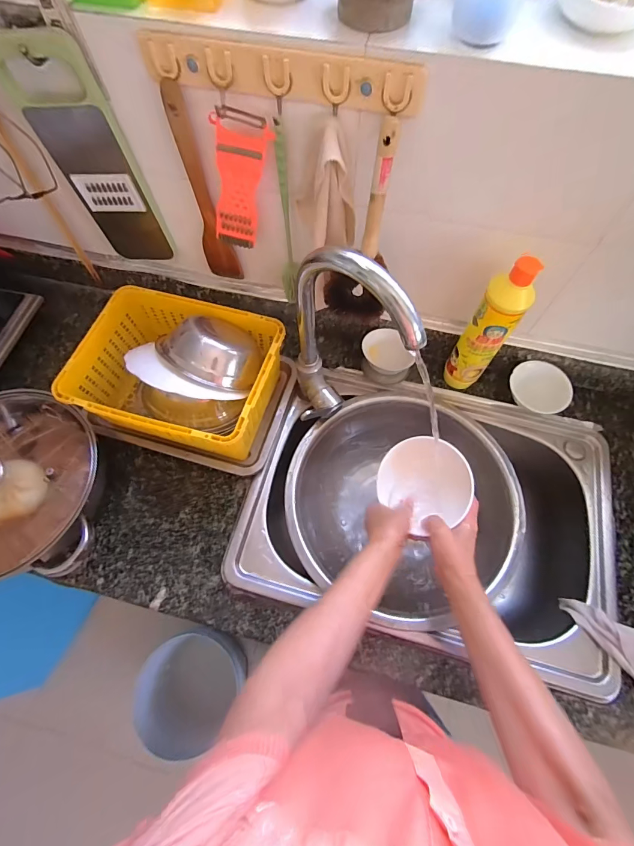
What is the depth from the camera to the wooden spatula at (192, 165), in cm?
52.5
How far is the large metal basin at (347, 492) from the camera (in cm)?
61.0
